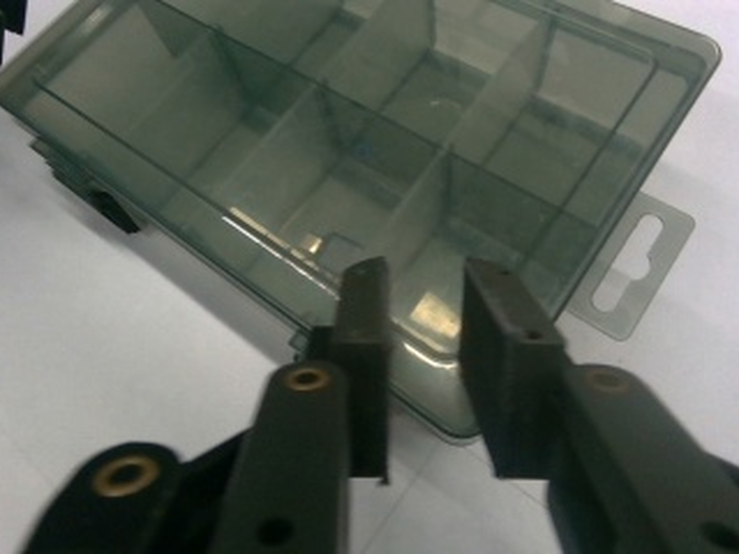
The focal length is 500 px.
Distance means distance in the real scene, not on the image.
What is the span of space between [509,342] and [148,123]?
0.154 metres

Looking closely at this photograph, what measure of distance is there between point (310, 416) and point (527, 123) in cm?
16.3

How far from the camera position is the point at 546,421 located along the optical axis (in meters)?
0.075

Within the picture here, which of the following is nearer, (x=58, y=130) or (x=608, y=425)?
(x=608, y=425)

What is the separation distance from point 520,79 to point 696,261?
0.278 ft

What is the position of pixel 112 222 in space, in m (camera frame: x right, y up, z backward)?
(-0.104, 0.022, -0.204)

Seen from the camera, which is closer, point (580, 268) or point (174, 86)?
point (580, 268)

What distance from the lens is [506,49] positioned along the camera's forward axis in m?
0.200

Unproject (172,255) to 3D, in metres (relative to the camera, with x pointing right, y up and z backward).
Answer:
(-0.076, 0.008, -0.194)

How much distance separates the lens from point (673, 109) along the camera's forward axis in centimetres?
13.8

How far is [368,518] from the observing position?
0.151 metres

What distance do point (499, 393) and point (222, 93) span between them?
0.167 metres

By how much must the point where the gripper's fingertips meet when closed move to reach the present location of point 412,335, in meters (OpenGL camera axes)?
(0.003, -0.011, -0.054)

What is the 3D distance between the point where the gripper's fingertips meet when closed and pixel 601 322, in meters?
0.050

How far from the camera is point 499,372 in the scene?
7.6cm

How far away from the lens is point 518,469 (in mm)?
78

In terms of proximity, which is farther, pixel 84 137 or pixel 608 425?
pixel 84 137

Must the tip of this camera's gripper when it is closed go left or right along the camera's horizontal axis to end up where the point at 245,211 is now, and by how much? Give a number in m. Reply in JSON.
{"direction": "left", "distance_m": 0.052}

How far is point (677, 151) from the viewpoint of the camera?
0.179 metres

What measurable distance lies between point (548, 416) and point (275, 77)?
14.9 cm

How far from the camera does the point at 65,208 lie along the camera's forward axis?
21.0 cm

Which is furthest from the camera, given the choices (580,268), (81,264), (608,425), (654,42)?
(81,264)

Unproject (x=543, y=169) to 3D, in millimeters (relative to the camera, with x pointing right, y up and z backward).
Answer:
(64, 39, -183)

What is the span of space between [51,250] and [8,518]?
0.321ft

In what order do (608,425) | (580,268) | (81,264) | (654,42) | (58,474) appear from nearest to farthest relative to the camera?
(608,425), (580,268), (654,42), (58,474), (81,264)

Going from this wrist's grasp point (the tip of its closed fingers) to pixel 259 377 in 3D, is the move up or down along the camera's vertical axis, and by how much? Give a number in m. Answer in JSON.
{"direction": "down", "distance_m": 0.026}

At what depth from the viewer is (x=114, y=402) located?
176mm
